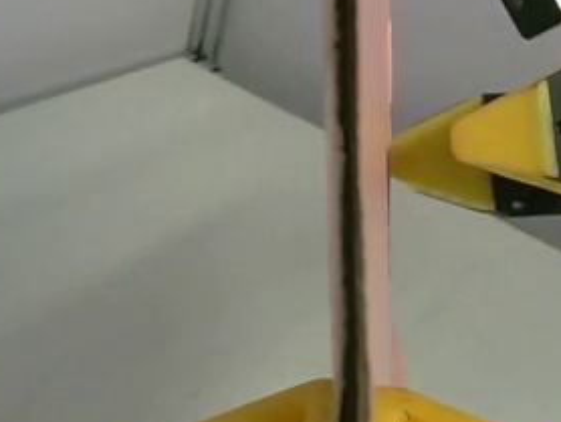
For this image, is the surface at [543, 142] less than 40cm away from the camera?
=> Yep.
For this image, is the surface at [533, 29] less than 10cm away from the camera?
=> Nope.
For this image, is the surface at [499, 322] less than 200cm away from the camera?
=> Yep.
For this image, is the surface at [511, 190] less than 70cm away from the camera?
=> Yep.
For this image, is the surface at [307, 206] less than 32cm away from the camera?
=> Nope.
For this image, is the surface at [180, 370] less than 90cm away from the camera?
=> Yep.
